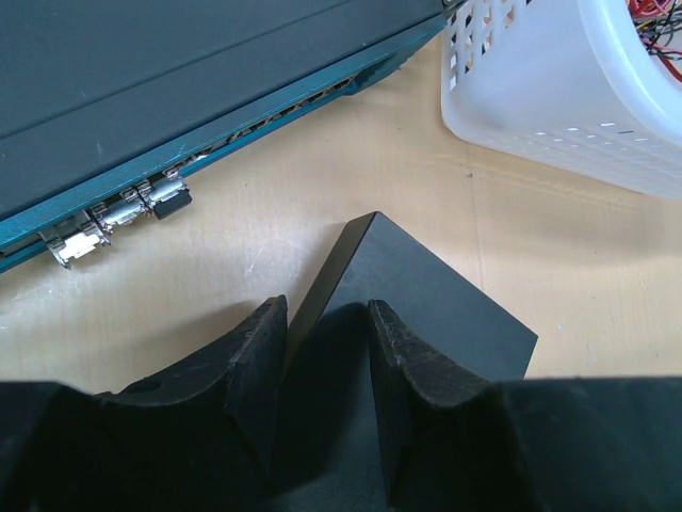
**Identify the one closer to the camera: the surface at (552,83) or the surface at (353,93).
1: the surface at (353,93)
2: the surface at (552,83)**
2

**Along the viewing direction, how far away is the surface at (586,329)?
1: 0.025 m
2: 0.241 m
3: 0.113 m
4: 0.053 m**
2

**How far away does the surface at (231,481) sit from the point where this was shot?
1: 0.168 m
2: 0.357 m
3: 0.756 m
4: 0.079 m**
4

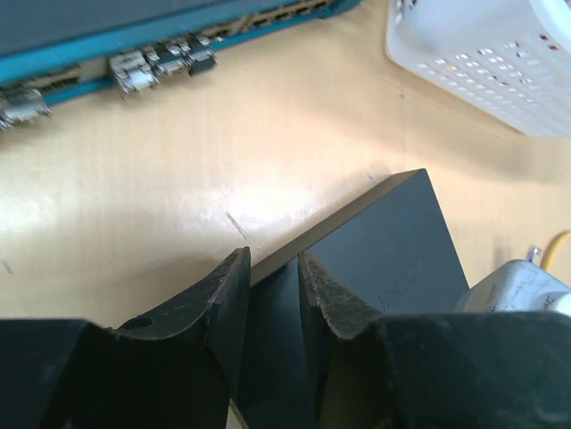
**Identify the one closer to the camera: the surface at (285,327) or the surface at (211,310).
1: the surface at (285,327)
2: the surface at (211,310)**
2

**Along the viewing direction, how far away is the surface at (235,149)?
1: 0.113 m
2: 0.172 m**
2

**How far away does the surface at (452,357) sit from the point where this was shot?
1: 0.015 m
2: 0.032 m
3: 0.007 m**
2

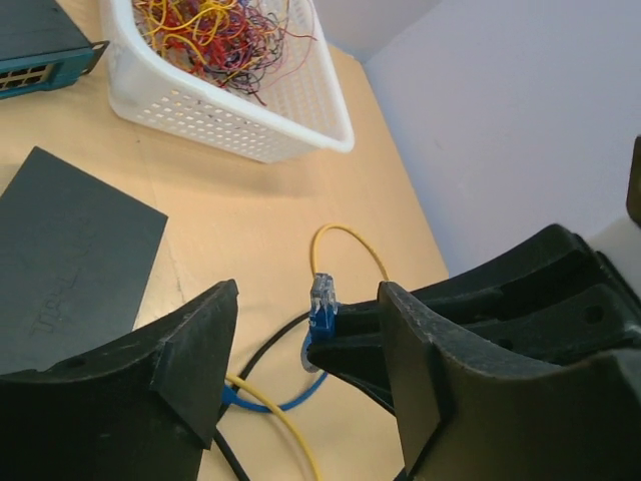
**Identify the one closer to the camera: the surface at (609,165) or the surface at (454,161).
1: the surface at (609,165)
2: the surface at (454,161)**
1

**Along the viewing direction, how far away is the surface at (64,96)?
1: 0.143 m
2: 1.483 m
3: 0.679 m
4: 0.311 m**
4

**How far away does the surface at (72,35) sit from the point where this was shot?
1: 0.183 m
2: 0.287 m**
2

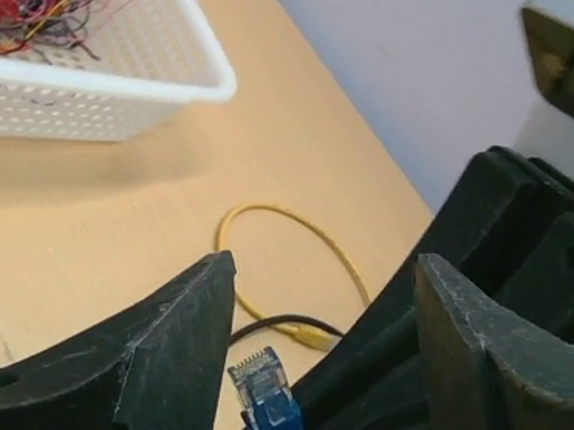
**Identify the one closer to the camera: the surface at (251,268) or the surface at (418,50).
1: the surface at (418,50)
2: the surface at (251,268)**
2

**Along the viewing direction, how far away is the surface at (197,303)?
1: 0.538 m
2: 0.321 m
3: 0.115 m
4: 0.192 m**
3

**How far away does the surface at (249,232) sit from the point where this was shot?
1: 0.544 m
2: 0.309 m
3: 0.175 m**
1

